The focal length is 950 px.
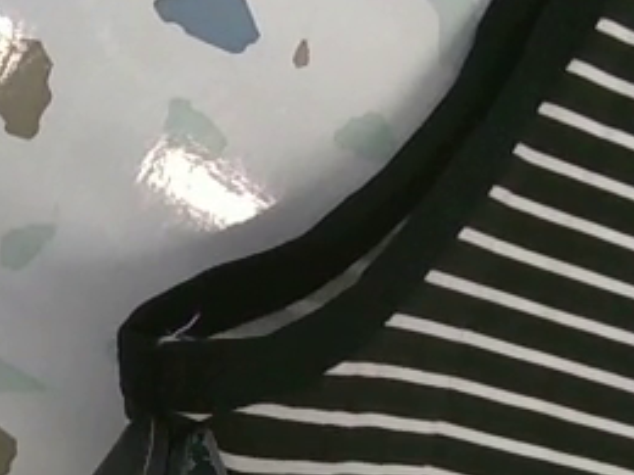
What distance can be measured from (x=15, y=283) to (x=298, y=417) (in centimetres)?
6.0

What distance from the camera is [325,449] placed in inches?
7.42

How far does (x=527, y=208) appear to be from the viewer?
0.643 feet

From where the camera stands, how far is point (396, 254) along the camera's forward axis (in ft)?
0.611

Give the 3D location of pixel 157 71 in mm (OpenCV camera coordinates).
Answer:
(-30, -31, 177)

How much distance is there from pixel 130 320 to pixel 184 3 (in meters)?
0.060

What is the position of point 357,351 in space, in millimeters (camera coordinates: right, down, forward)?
(8, 23, 189)

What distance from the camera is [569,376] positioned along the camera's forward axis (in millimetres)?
203

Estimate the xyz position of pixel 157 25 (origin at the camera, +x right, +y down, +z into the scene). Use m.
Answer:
(-0.030, -0.039, 0.176)

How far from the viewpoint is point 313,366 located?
18.1 cm

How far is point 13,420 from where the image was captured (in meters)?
0.176

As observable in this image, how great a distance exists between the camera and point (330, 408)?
188 mm

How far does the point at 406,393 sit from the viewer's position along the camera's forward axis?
194mm

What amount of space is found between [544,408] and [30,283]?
108 millimetres

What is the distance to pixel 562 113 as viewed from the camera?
19.6 cm

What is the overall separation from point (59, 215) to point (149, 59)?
3.4 cm
